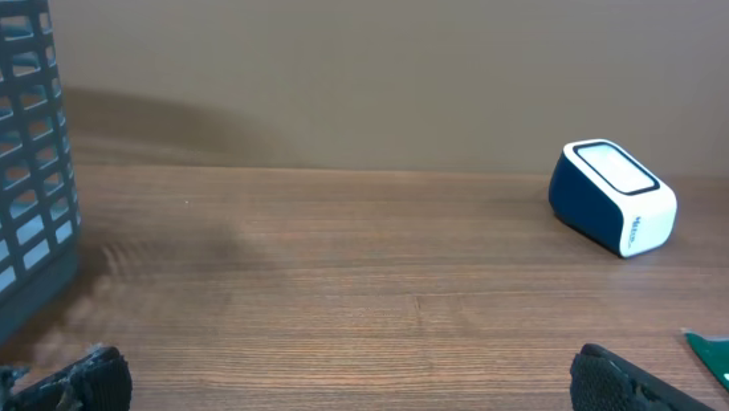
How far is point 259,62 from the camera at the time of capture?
0.548 meters

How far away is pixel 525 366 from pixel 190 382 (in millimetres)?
241

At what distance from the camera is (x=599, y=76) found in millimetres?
582

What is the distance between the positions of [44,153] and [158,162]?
29.2cm

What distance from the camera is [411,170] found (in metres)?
0.631

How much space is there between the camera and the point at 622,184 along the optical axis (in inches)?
17.98

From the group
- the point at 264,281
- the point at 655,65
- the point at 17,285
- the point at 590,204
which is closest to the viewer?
the point at 17,285

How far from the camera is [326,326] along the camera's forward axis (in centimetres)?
34.2

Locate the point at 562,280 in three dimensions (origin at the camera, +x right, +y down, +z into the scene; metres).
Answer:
(0.190, 0.072, 0.415)

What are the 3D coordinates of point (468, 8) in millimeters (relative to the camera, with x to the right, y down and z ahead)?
(126, -240, 533)

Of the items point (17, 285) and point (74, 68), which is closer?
point (17, 285)

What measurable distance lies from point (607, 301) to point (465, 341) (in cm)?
15.1

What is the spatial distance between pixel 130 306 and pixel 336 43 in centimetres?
38.1

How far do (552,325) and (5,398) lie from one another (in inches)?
14.59

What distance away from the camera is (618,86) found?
590 millimetres

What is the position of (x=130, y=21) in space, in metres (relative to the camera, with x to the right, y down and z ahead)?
(-0.283, -0.222, 0.516)

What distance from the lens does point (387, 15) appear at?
1.740ft

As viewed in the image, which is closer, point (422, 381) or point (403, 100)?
point (422, 381)

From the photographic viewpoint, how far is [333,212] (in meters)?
0.506

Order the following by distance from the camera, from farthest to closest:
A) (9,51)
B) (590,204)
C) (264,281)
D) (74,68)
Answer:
1. (74,68)
2. (590,204)
3. (264,281)
4. (9,51)

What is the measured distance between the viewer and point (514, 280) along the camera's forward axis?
1.347 ft

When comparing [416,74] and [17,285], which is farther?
[416,74]

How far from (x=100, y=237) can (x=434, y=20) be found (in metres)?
0.455
